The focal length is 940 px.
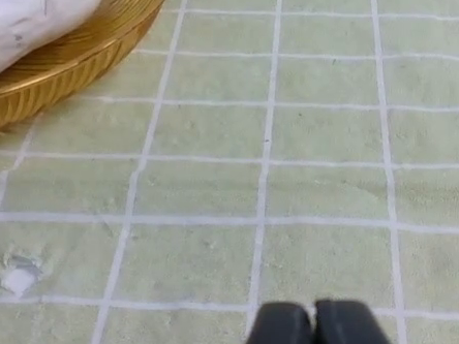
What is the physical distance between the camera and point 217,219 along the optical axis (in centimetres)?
33.8

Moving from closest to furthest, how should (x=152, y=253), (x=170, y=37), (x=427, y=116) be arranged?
1. (x=152, y=253)
2. (x=427, y=116)
3. (x=170, y=37)

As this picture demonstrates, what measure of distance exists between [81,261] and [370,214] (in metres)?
0.103

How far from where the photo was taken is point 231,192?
345 millimetres

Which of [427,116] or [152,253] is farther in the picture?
[427,116]

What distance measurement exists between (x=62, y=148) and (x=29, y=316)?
8.9cm

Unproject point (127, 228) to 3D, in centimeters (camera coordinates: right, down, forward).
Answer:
(-3.6, 2.0, 33.8)

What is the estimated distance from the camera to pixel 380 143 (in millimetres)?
372

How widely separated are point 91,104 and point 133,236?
0.287 feet

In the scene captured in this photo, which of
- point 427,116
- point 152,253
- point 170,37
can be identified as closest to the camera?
point 152,253

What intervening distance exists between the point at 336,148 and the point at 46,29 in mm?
137

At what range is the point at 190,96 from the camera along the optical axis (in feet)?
1.326

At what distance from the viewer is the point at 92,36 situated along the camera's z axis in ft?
1.435

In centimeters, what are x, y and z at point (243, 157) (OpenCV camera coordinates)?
(0.6, -0.6, 36.8)

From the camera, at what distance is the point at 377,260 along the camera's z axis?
0.320 m

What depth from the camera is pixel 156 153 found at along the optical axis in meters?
0.372

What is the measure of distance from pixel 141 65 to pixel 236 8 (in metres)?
0.067

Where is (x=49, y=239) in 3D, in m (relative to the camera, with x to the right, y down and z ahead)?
(-0.063, 0.023, 0.335)

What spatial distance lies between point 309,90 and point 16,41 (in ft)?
0.411

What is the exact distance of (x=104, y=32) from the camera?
1.432 feet

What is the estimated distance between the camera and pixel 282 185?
34.8 centimetres
